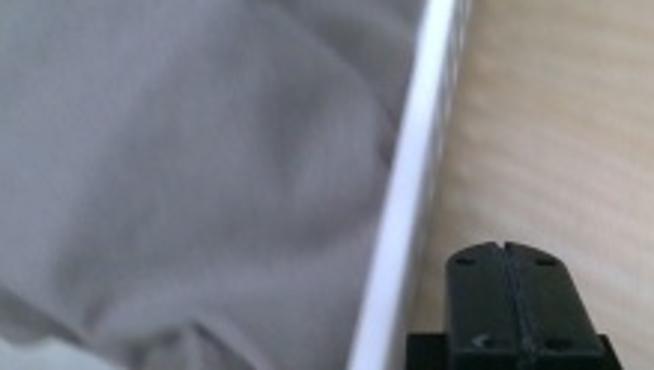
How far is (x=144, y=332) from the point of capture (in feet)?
0.584

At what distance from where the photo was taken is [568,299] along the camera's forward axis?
0.274ft

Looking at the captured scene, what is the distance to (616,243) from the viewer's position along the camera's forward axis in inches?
7.11

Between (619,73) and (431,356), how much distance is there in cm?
16.3

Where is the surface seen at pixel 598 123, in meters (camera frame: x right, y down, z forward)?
(0.088, -0.020, 0.202)

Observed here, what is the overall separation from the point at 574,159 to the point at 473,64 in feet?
0.165

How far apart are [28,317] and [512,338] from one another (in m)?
0.160

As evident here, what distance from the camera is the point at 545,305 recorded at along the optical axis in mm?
83

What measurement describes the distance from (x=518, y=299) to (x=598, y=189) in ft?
0.397

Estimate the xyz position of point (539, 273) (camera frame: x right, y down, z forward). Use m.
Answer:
(0.032, 0.013, 0.093)

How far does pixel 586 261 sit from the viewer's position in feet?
0.590

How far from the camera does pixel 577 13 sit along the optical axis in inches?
8.88

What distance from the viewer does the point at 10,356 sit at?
0.662 feet

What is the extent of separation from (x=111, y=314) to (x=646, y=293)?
0.148m

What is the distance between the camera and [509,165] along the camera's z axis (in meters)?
0.201

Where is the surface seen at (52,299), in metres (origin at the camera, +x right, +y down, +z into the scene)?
(-0.073, 0.032, 0.186)

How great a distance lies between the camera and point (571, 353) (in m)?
0.070
